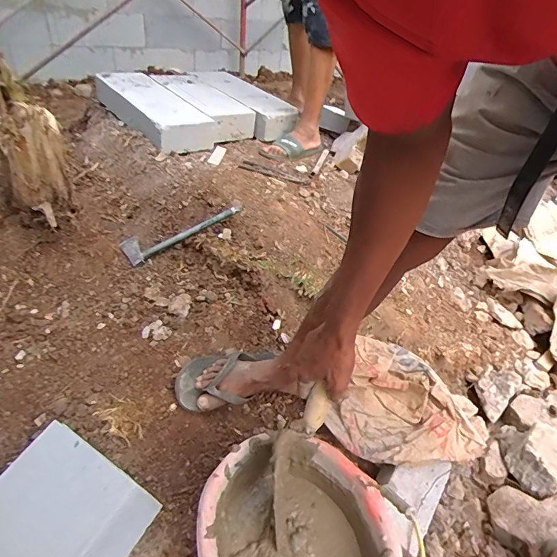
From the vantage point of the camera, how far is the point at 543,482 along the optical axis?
0.800 meters

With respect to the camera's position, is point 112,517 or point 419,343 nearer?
point 112,517

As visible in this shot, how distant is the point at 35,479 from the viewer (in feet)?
1.770

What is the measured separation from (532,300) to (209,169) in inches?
42.66

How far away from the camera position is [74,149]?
3.657 ft

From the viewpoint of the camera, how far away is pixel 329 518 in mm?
641

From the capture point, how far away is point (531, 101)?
18.43 inches

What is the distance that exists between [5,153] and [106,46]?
1.768 metres

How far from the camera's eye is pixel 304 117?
57.03 inches

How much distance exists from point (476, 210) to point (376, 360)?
0.470 metres

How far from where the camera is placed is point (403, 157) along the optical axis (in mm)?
441

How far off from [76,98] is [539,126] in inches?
75.65

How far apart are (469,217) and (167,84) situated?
1.303 metres

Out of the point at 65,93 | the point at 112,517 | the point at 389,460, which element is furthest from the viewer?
the point at 65,93

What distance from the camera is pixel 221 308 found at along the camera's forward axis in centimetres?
97.6

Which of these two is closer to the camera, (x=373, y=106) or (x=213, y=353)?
(x=373, y=106)

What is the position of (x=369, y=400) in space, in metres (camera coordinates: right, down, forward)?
(0.199, 0.266, 0.865)

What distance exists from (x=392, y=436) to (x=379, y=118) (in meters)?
0.668

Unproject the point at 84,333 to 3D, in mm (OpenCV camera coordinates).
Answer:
(-415, 118, 851)

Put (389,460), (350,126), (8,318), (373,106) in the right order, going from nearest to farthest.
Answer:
(373,106) → (389,460) → (8,318) → (350,126)

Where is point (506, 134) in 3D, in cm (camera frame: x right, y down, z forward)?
(27.8, -17.5, 48.4)

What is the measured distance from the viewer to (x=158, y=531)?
639mm

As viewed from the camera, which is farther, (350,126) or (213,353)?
(350,126)
